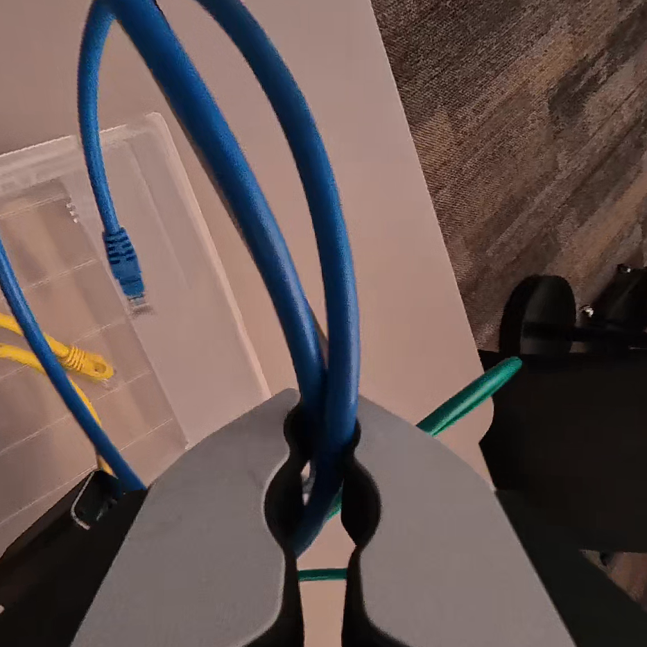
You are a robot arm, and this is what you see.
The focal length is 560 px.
<question>camera to pixel 618,307 distance pls
Give it in cm.</question>
<answer>220.4 cm</answer>
<question>Need depth of pixel 91,567 from the camera. Give it in cm.</question>
<answer>7.6 cm</answer>
<question>What's the distance from my viewpoint to pixel 175,641? Give it in cm.</question>
<answer>6.4 cm</answer>
<question>For this photo, is pixel 53,347 or pixel 327,249 closer to the camera?</question>
<answer>Pixel 327,249</answer>
